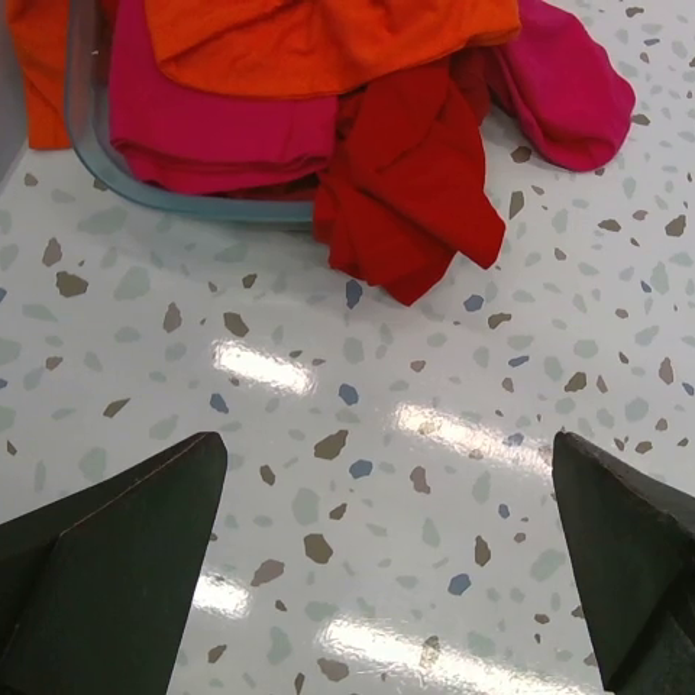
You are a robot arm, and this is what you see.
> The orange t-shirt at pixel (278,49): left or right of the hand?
From what I can see, left.
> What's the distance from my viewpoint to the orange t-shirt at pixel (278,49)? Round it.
Depth: 37cm.
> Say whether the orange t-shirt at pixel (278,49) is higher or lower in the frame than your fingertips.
In the frame, the orange t-shirt at pixel (278,49) appears higher than the fingertips.
